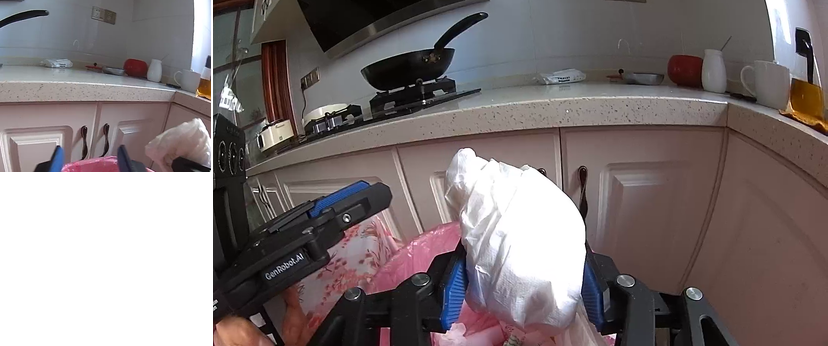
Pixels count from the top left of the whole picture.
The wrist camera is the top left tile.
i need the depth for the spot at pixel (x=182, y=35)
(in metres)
About 0.712 m
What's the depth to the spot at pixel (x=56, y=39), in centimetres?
About 82.3 cm
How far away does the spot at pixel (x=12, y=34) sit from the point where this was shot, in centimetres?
About 68.6 cm
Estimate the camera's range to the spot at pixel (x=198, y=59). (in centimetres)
About 70.9 cm
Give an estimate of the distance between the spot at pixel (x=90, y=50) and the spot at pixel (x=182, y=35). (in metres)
About 0.548 m
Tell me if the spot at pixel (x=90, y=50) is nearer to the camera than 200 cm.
Yes
